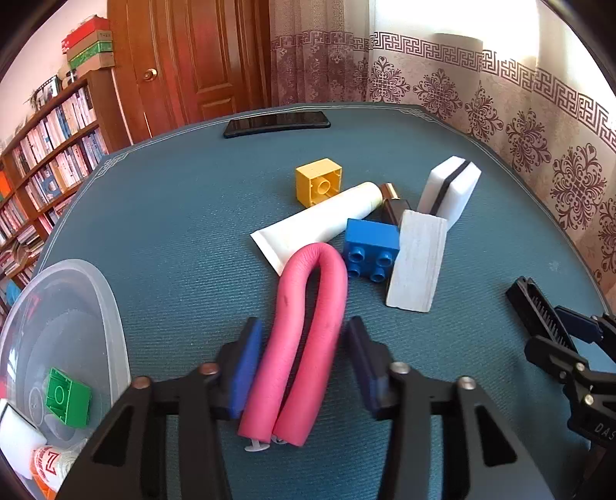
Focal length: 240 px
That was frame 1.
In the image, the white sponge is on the right.
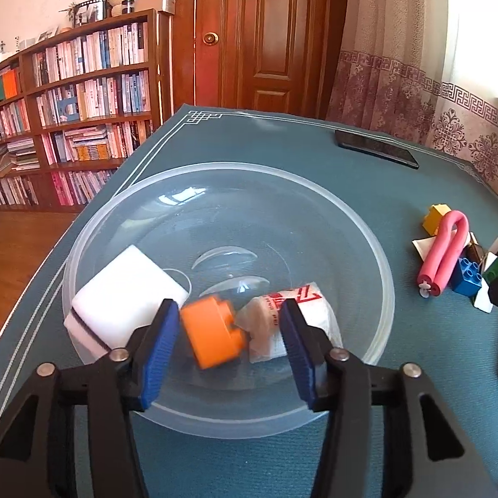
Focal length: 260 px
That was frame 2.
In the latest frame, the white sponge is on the left.
